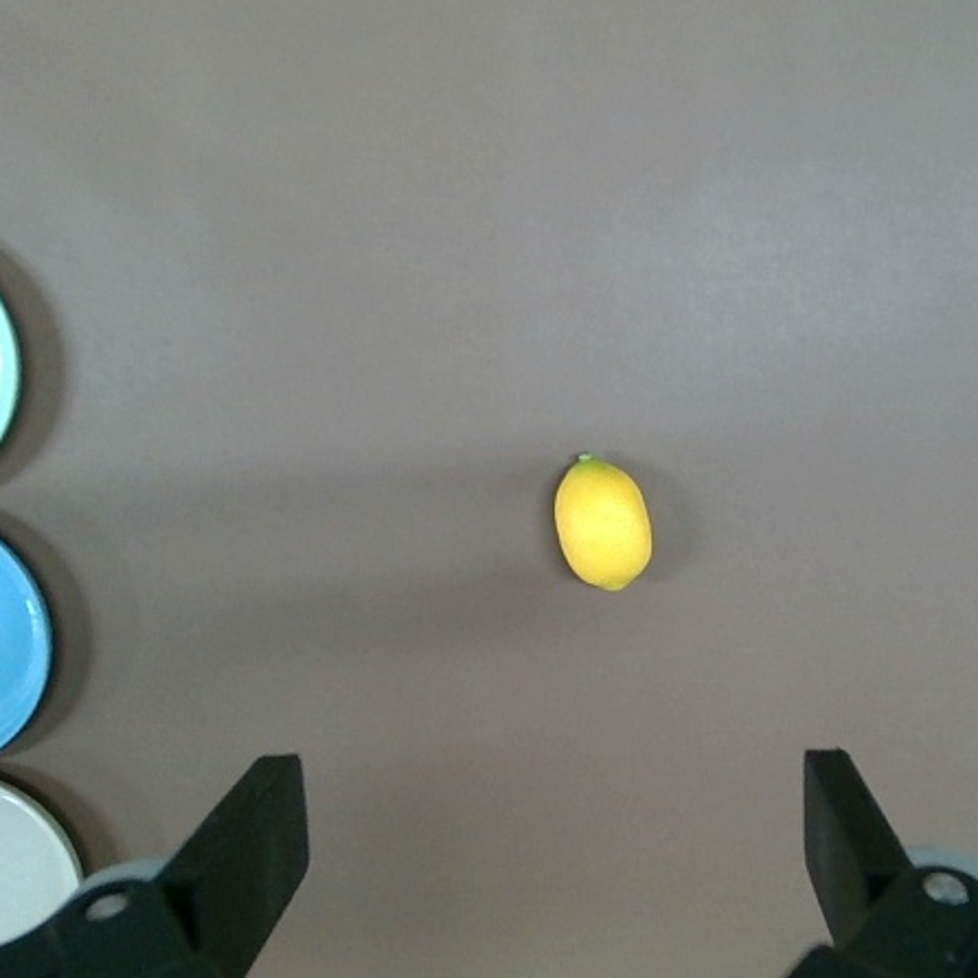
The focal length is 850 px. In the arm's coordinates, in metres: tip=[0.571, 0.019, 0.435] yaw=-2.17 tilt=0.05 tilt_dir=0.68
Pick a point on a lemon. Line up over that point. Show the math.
Lemon: pixel (599, 507)
Spot straight below the gripper: (619, 482)
Error right in the image ≈ -0.012 m
Error up in the image ≈ -0.014 m
Image right, in the arm's axes = (cos(yaw), sin(yaw)) = (cos(-2.17), sin(-2.17)) = (-0.564, -0.826)
Image up, in the arm's axes = (-sin(yaw), cos(yaw)) = (0.826, -0.564)
Move = error right × image right + error up × image up = -0.012 × (-0.564, -0.826) + (-0.014) × (0.826, -0.564) = (-0.005, 0.018) m
New position = tip + move = (0.571, 0.019) + (-0.005, 0.018) = (0.566, 0.037) m
Distance to move = √((-0.005)² + 0.018²) = 0.019 m
Lined up before moving (within 0.02 m)? 0.019 < 0.02, so yes
